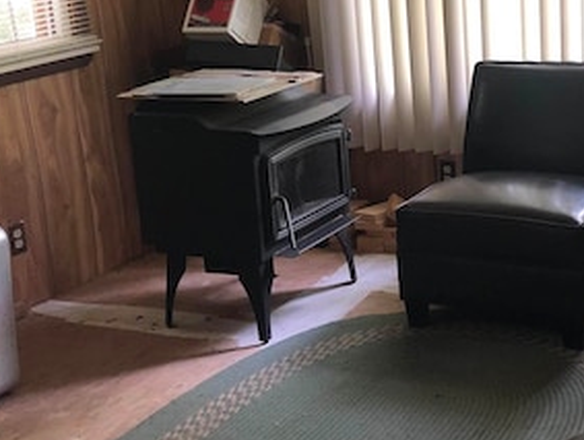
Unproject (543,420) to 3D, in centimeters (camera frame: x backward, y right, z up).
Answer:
(-261, 67, -54)

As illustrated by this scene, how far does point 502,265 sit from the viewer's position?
9.83 feet

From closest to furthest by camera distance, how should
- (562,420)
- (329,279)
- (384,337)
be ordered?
(562,420) → (384,337) → (329,279)

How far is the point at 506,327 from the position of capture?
318 centimetres

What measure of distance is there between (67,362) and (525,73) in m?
1.80

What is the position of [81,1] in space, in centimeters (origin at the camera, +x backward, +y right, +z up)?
(-384, -79, 83)

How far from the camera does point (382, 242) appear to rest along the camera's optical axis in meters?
4.03

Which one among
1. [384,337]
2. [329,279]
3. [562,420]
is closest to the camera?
[562,420]

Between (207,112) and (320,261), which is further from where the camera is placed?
(320,261)

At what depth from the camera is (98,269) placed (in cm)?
410

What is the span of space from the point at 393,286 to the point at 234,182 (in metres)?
0.82

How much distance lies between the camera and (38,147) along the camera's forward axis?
377 cm

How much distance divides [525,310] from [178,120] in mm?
1259

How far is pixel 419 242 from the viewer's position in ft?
10.3

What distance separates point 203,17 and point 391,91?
31.6 inches

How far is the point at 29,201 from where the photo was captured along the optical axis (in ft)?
12.3

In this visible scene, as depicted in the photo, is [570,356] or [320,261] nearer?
[570,356]

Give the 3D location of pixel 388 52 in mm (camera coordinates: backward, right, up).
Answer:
(-3950, 391, 677)

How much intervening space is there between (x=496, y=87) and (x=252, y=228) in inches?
39.4

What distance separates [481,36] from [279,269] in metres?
1.21

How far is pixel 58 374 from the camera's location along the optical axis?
128 inches

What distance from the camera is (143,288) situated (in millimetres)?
3934
